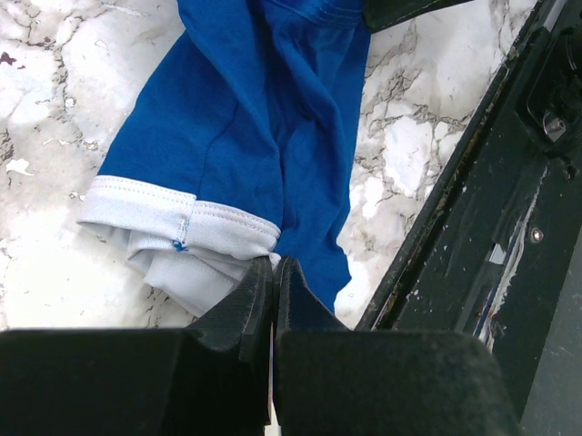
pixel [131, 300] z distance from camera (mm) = 157
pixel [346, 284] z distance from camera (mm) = 189
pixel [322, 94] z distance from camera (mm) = 167
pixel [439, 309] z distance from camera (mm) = 231
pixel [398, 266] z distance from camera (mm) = 223
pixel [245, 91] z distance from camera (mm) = 156
